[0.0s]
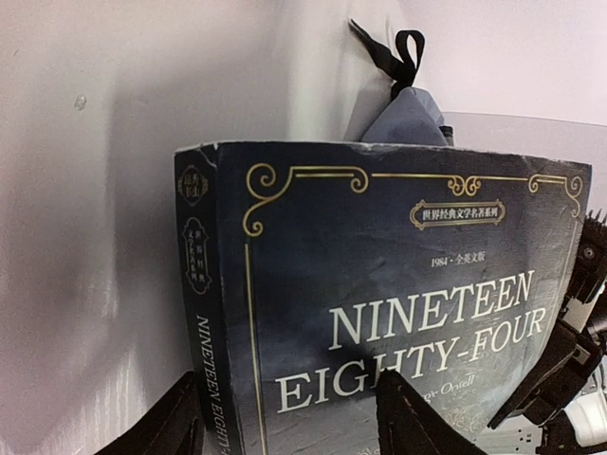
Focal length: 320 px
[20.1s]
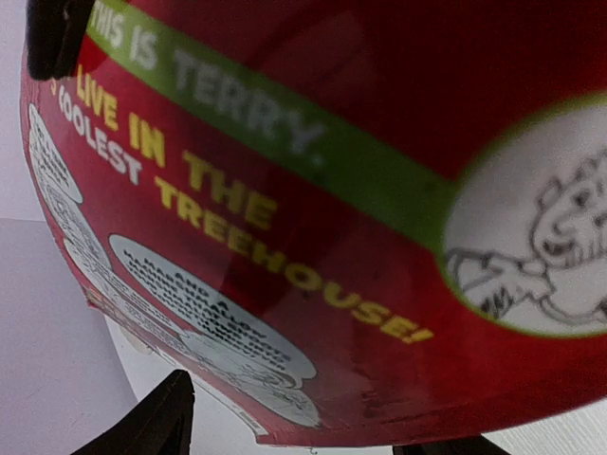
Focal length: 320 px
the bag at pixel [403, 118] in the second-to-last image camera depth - 26 centimeters.
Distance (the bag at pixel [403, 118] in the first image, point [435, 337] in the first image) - 22 centimeters.
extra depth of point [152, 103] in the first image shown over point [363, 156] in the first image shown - 3 centimeters.
